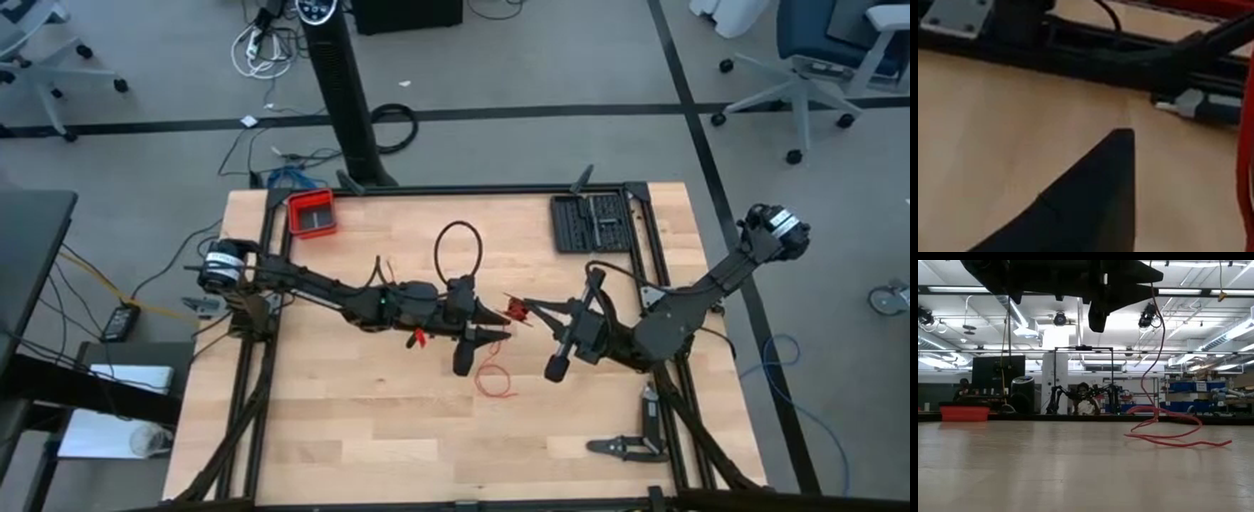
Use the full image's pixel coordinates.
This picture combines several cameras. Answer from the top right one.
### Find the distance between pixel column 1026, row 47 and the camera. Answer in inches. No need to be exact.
19 in

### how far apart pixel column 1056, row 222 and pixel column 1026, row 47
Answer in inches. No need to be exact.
17 in

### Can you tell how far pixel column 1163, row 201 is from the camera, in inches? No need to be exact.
16 in

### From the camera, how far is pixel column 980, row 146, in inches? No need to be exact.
16 in

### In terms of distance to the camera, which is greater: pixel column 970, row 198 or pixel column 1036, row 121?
Pixel column 1036, row 121

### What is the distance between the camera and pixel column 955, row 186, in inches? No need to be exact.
15 in

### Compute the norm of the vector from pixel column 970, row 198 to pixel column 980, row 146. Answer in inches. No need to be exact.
2 in

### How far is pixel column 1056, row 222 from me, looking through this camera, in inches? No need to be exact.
3 in

